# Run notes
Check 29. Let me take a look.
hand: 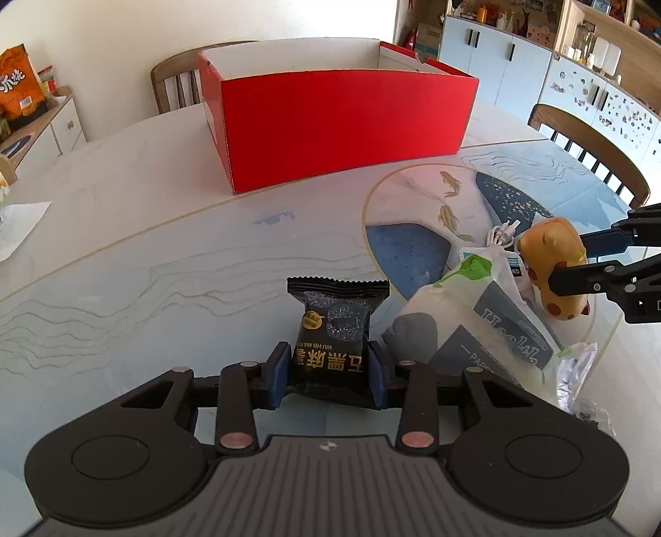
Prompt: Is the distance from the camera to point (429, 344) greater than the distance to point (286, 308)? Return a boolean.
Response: false

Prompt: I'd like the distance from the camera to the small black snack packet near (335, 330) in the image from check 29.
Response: approximately 5.4 inches

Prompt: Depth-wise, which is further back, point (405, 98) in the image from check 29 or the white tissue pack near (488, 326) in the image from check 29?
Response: point (405, 98) in the image from check 29

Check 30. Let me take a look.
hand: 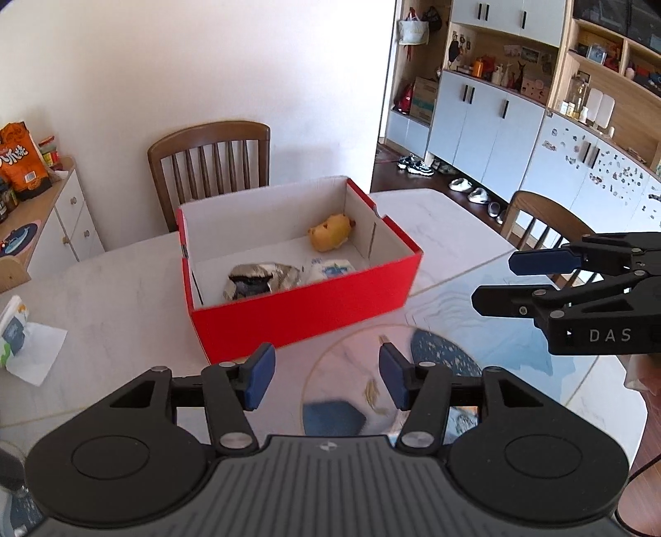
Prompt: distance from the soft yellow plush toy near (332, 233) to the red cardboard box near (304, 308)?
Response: approximately 7.4 inches

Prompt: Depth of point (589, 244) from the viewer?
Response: approximately 6.0 inches

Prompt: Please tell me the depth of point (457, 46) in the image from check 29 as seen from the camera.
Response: approximately 69.9 inches

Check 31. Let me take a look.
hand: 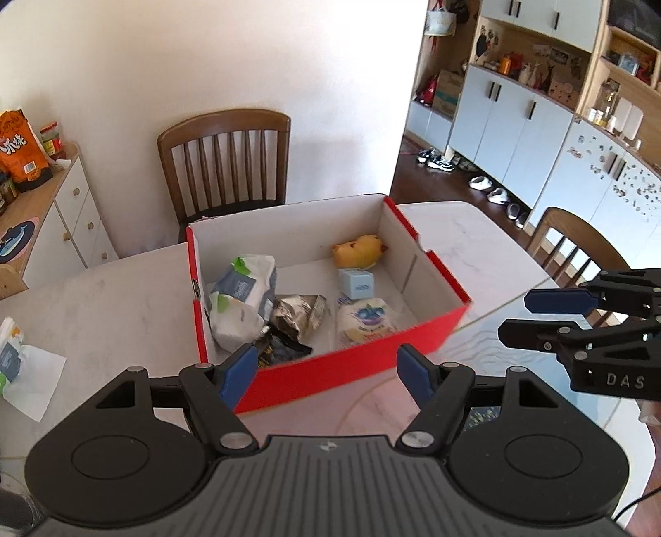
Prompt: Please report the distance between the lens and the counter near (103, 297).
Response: approximately 15.1 inches

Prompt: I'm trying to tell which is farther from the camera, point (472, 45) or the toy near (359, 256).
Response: point (472, 45)

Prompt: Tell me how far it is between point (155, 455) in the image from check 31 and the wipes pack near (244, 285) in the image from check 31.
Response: approximately 12.4 inches

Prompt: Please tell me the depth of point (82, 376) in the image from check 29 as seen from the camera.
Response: approximately 5.7 inches

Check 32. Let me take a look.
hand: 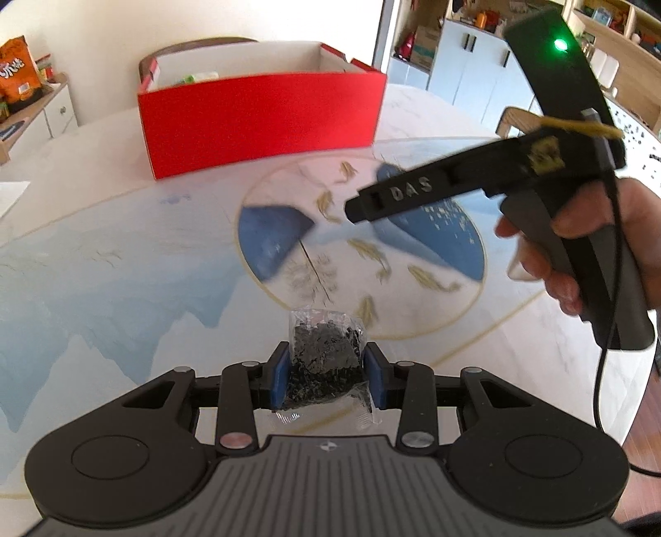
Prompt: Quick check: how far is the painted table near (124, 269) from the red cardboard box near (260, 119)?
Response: approximately 8.0 inches

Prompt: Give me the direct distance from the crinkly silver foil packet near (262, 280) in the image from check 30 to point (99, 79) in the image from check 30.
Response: approximately 37.2 inches

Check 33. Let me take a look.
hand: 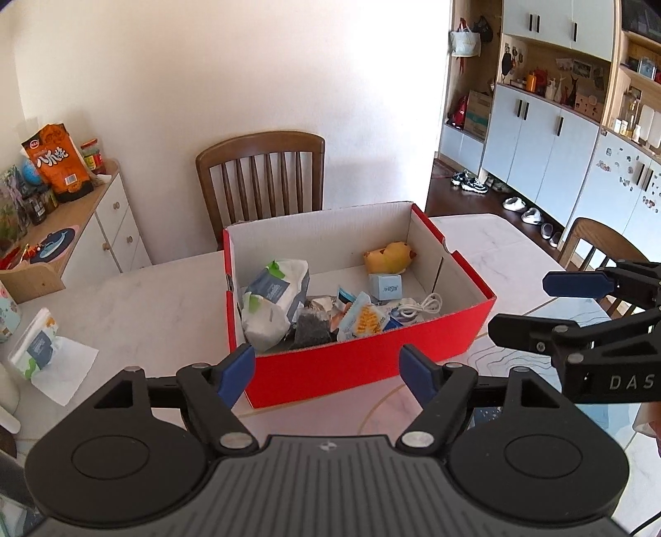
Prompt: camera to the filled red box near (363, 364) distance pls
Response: approximately 11.6 inches

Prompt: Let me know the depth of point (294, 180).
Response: approximately 43.2 inches

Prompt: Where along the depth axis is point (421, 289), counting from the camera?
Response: approximately 17.8 inches

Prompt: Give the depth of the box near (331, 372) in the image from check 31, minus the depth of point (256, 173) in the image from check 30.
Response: -33.0 inches

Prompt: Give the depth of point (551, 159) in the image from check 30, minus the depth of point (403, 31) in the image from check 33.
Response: 26.3 inches

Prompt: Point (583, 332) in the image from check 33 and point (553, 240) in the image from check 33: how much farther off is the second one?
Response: approximately 67.6 inches

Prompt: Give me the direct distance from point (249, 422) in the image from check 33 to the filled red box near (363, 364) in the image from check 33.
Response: approximately 5.5 inches

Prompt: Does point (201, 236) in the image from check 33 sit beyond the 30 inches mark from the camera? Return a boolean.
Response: true

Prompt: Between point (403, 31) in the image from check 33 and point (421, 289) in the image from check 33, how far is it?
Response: approximately 39.8 inches

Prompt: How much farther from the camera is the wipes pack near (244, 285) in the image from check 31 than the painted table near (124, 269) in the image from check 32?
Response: 5.3 inches

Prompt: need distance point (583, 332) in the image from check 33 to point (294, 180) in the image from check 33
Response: approximately 43.1 inches

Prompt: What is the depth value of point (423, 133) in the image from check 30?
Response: approximately 98.6 inches

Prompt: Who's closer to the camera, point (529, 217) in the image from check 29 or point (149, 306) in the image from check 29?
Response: point (149, 306) in the image from check 29

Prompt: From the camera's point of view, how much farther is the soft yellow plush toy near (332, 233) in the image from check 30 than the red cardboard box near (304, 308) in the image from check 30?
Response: approximately 6.0 inches

